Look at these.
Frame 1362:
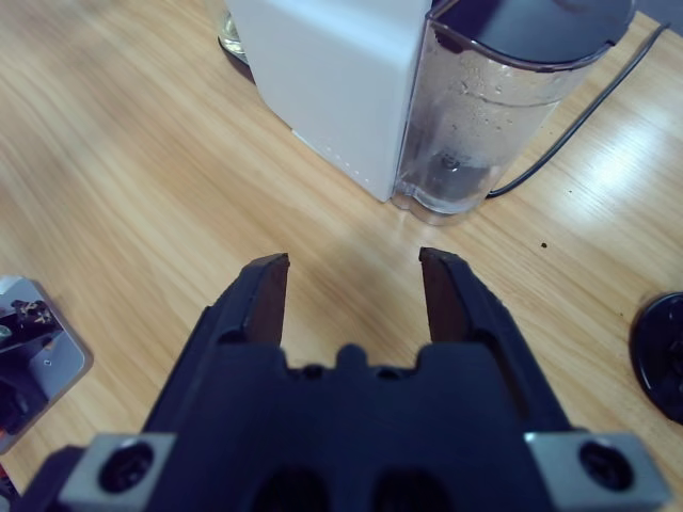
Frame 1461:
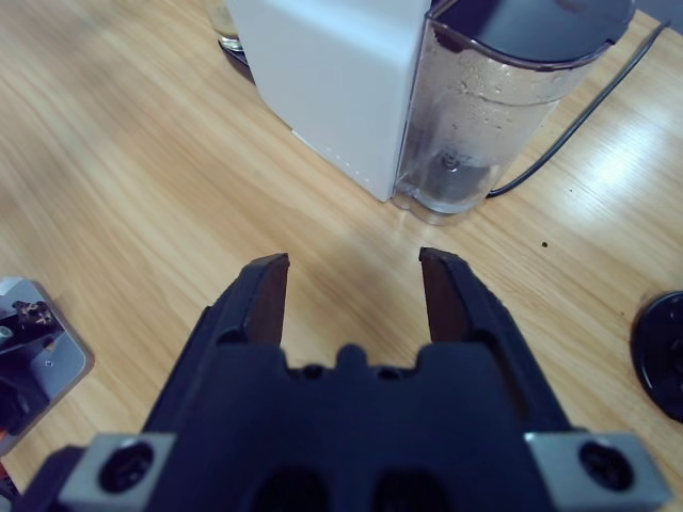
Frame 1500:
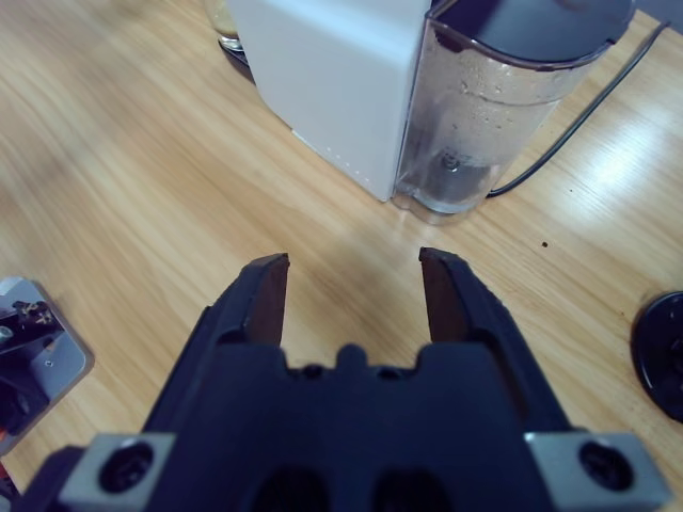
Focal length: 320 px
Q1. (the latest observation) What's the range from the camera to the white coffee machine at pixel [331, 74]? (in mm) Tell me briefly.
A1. Around 207mm.

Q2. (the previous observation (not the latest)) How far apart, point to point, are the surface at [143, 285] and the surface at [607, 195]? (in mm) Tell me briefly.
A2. 435mm

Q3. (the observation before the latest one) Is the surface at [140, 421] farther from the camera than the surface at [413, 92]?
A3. Yep

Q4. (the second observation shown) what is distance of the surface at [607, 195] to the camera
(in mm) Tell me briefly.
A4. Looks like 296mm.

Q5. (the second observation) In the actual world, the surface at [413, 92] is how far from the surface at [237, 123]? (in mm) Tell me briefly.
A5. Around 223mm.

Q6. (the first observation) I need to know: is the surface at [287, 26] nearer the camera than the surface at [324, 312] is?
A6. Yep

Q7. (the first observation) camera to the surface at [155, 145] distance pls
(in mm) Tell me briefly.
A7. Depth: 322mm.

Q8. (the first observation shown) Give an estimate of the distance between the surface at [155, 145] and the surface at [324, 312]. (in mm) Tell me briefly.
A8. Close to 247mm.

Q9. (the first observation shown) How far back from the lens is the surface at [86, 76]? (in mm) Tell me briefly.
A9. Estimated at 352mm.

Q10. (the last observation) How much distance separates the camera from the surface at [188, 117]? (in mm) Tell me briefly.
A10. 332mm or so.

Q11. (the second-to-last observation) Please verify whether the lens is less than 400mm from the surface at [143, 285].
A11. Yep

